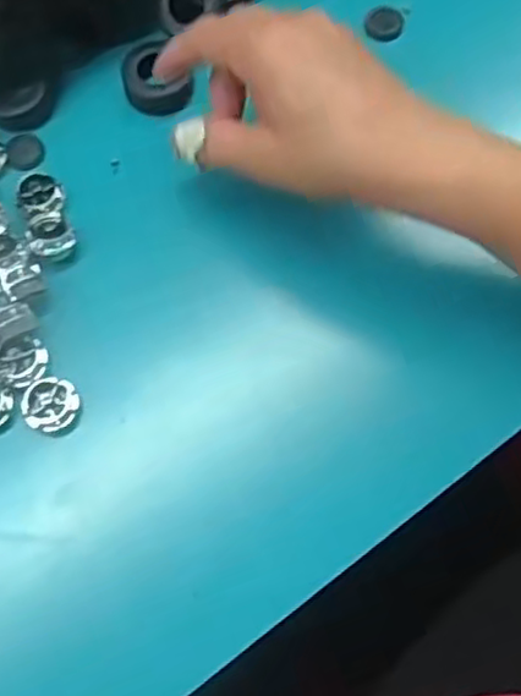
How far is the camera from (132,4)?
462mm

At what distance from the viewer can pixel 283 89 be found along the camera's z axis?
0.34 meters

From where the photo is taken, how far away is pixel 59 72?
1.458ft

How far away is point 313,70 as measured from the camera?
1.103 feet

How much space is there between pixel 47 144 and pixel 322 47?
6.57 inches

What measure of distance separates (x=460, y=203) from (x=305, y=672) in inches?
14.64

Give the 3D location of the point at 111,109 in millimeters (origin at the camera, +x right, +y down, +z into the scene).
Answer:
(-81, -130, 438)

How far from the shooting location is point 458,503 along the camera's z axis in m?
0.56

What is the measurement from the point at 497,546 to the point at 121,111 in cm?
37.3

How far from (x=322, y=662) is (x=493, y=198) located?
372 mm

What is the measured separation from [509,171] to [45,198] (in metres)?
0.23

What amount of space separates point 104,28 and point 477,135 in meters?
0.24

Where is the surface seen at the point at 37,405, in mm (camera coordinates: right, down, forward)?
(-103, 27, 364)

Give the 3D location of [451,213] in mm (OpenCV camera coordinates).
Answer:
(78, -54, 330)

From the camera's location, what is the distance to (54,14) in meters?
0.46

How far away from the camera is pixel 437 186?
1.063ft

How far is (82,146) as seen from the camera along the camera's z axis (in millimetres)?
430

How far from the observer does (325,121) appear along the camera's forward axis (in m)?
0.33
